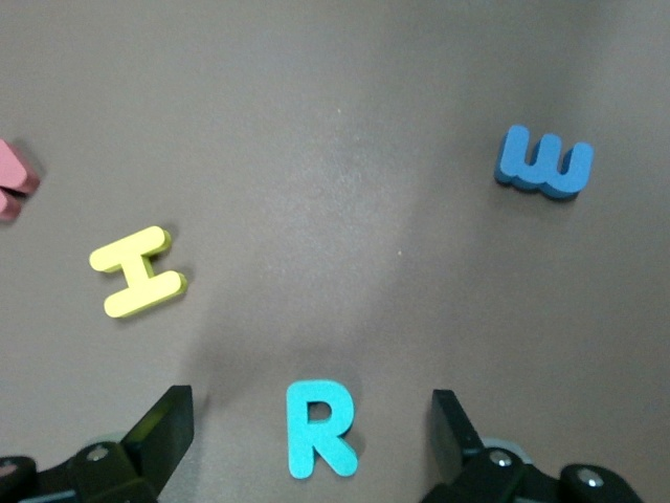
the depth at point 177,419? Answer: 5.3 inches
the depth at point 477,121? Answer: 7.1 inches
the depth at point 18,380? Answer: 6.4 inches
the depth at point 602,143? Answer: 7.0 inches
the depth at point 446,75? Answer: 7.3 inches
